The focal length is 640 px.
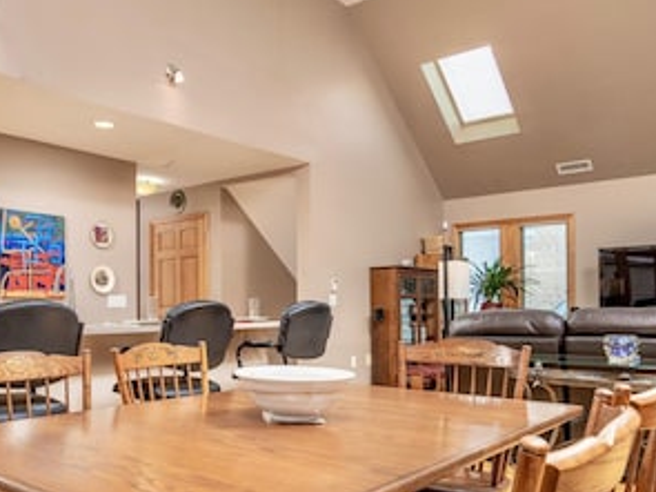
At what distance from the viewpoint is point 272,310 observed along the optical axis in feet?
24.6

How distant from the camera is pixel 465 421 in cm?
169

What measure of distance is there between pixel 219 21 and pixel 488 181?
420 cm

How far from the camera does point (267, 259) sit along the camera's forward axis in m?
7.36

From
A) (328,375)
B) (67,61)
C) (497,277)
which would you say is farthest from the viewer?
(497,277)

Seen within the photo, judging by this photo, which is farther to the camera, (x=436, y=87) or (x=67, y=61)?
(x=436, y=87)

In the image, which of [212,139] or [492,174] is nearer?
[212,139]

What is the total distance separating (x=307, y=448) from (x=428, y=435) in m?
0.31

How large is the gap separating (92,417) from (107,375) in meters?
2.06

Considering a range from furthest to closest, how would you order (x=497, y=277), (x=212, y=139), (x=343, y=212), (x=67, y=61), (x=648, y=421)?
(x=497, y=277), (x=343, y=212), (x=212, y=139), (x=67, y=61), (x=648, y=421)

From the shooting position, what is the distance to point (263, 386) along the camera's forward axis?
5.27ft

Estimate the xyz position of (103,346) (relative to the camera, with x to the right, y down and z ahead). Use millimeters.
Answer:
(-1368, 606, 3670)

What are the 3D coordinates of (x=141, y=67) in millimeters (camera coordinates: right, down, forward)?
(-1229, -1145, 4101)

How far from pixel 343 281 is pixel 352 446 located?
4.73 meters

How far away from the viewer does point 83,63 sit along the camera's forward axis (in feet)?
12.2

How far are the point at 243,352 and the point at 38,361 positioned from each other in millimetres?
2745

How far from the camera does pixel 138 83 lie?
4.07 metres

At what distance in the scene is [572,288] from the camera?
7.55 metres

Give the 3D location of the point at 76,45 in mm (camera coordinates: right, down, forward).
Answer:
(-1503, -1180, 3705)

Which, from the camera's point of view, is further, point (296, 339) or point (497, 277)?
point (497, 277)

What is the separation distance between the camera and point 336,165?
6.13 meters

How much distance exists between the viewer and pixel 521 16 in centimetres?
619

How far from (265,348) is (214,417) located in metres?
2.88
